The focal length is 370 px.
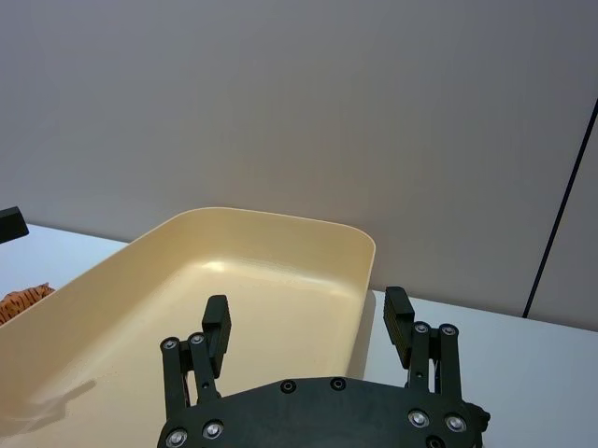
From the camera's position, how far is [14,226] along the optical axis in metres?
0.238

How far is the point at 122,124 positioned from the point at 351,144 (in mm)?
295

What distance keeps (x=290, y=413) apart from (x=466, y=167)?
34.7 centimetres

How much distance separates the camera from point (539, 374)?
0.349 m

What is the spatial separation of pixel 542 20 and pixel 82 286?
0.472 m

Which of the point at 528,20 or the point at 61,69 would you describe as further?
the point at 61,69

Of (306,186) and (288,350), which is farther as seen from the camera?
(306,186)

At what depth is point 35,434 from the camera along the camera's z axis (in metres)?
0.278

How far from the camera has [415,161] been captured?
393 mm

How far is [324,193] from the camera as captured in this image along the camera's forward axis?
0.435 metres

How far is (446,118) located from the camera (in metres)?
0.368

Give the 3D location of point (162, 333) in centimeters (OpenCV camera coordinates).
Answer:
(-14.4, 11.3, 37.8)

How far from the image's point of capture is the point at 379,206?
42.3 cm

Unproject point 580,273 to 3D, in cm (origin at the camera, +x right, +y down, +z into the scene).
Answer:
(30.2, 5.4, 39.3)

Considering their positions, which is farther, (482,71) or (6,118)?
(6,118)

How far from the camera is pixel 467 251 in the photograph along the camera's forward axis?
0.416m

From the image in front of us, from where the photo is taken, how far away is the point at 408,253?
1.433ft

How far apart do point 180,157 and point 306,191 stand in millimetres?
168

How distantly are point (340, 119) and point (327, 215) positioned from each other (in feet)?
0.372

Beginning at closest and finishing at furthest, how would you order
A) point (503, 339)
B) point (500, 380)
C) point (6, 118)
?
point (500, 380) → point (503, 339) → point (6, 118)

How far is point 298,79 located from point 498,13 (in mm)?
193

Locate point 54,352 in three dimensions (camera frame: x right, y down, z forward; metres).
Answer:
(-0.210, 0.110, 0.310)

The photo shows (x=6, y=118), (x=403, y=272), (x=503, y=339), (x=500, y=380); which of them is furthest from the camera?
(x=6, y=118)
